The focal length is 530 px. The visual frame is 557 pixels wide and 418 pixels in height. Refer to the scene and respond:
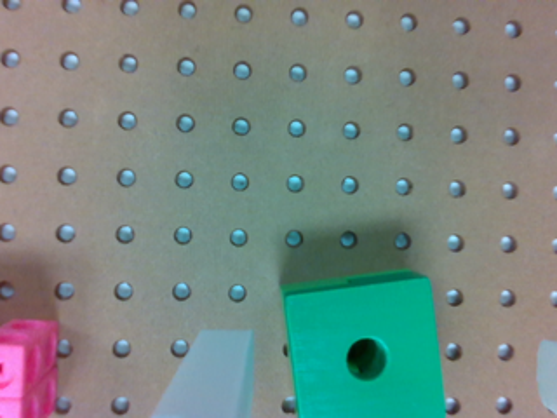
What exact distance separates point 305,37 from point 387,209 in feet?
0.29

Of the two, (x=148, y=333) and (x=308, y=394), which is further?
(x=148, y=333)

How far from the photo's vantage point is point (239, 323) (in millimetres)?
244

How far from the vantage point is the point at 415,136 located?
0.821 feet

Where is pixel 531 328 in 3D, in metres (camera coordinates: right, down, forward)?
(0.119, 0.057, 0.256)

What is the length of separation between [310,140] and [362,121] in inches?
1.03

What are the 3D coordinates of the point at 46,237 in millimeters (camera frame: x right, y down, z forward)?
(-103, 13, 237)

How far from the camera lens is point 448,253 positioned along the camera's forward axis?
252mm

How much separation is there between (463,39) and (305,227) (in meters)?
0.12

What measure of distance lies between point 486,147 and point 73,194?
0.625 ft

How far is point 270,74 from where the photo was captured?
0.802 feet

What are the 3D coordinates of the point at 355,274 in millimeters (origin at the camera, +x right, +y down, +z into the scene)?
(35, 31, 248)

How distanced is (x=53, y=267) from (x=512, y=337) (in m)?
0.21

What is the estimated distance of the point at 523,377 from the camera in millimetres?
255

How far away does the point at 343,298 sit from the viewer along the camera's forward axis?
21.6 cm

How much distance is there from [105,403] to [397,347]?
131 millimetres

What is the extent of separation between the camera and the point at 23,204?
0.24 meters

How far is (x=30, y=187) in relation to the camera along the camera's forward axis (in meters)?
0.24

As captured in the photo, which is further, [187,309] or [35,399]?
[187,309]

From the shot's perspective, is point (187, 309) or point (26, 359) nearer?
point (26, 359)

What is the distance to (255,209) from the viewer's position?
244 mm
